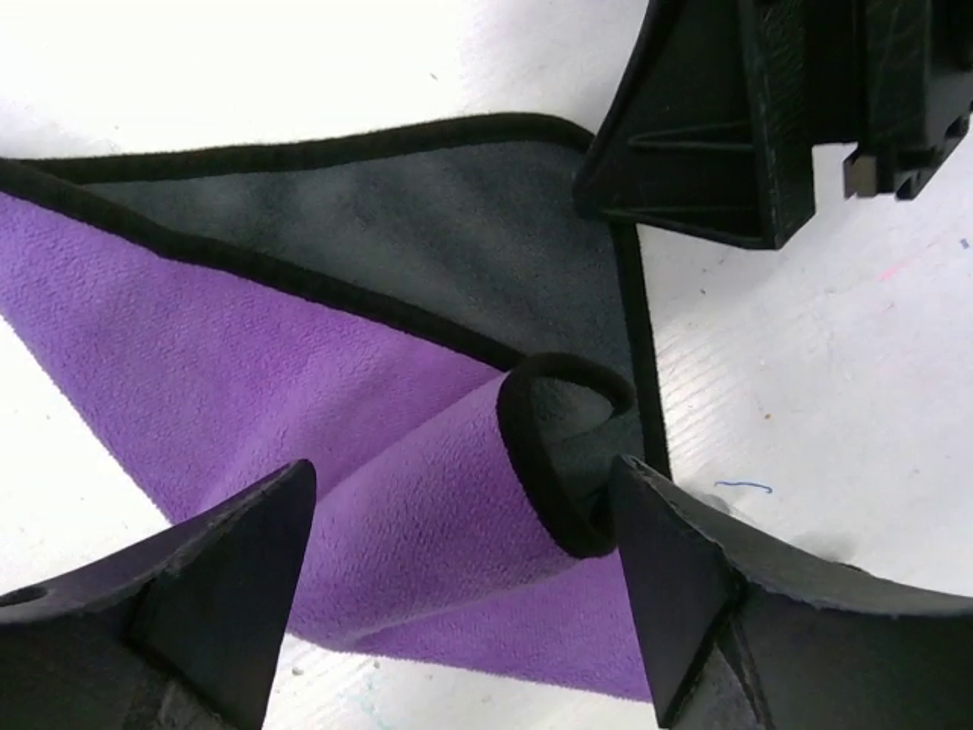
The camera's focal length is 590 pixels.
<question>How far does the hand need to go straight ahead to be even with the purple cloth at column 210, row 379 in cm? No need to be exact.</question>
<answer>approx. 5 centimeters</answer>
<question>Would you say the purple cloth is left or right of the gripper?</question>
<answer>left</answer>
